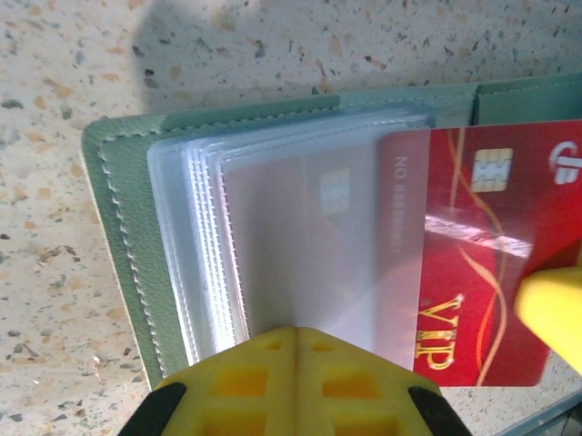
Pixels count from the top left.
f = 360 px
- Estimate how far from the lens the red credit card located at 473,273 is. (Unit: inches) No need to be exact.
- Around 4 in.
- Is pixel 374,52 nearer than 7.8 in to the camera or not?
- Yes
- From where this photo was taken, how far away is pixel 441,350, in inches? No need to be exact.
- Maybe 4 in.
- At what distance from the camera does the grey-green card holder located at 116,228 appear, in inches? No need to be exact.
- The depth is 3 in.
